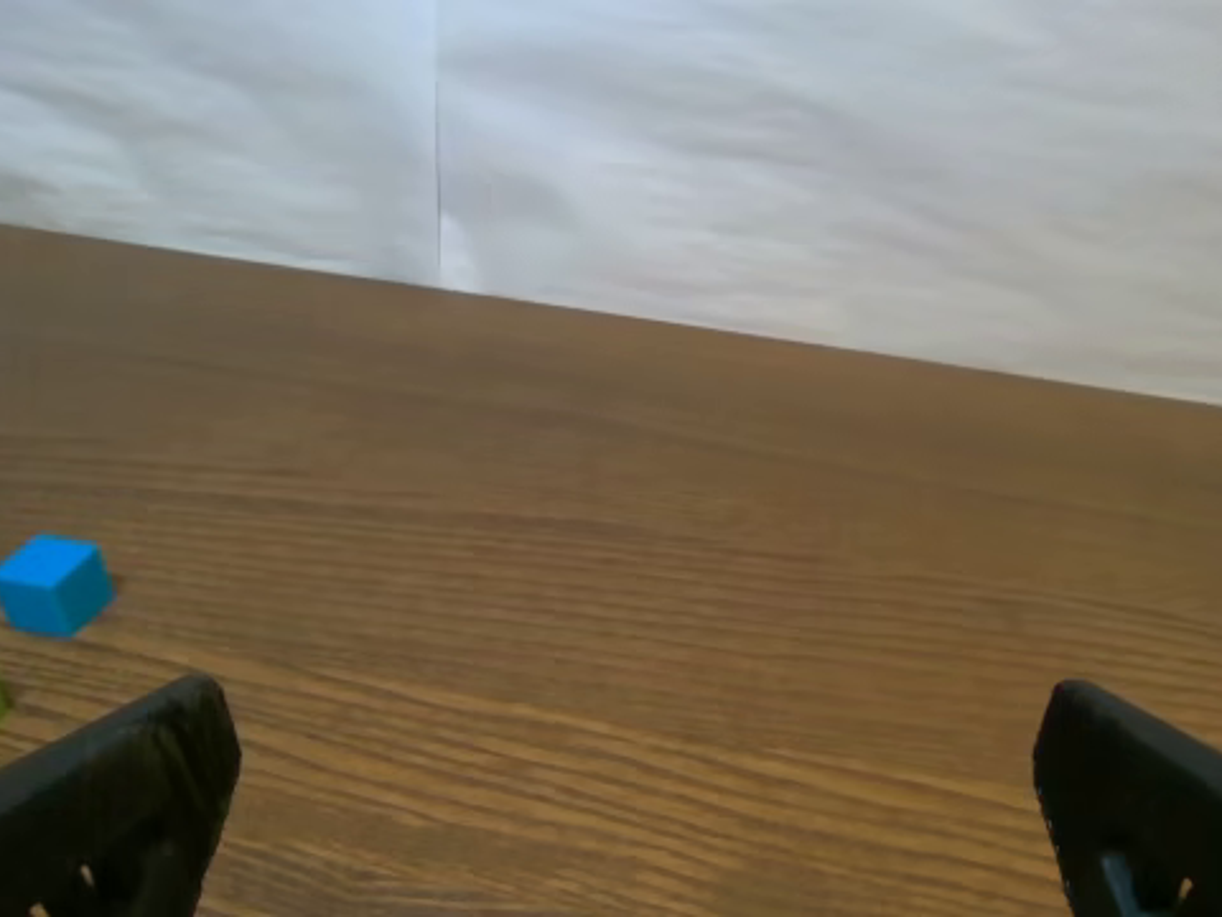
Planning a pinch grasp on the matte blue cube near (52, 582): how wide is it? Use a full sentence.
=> The span of the matte blue cube near (52, 582) from edge to edge is 4.1 cm.
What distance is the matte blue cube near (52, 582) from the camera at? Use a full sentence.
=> The matte blue cube near (52, 582) sits 31.2 cm from the camera.
